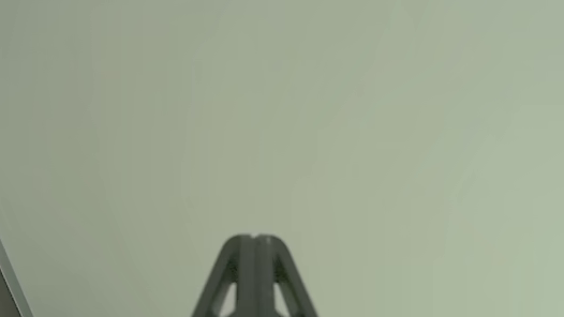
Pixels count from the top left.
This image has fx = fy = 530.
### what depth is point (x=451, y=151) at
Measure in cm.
From the lens, point (x=451, y=151) is about 61.6 centimeters away.

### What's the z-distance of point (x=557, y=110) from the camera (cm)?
The depth of point (x=557, y=110) is 58.0 centimeters.

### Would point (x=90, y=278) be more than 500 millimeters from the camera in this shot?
Yep.

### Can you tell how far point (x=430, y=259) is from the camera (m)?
The range from the camera to point (x=430, y=259) is 0.697 meters.

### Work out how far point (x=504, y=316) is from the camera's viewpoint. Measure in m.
Point (x=504, y=316) is at a depth of 0.739 meters.

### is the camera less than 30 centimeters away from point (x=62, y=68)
Nope.

